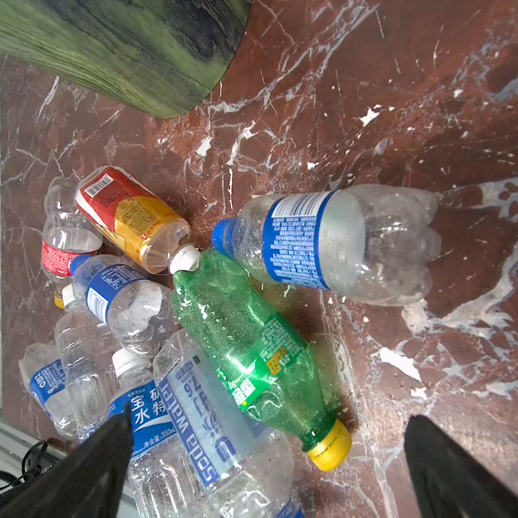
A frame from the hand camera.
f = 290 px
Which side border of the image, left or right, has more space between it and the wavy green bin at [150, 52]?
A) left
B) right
B
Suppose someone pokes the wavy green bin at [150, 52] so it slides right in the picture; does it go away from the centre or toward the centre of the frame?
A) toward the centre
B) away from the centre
A
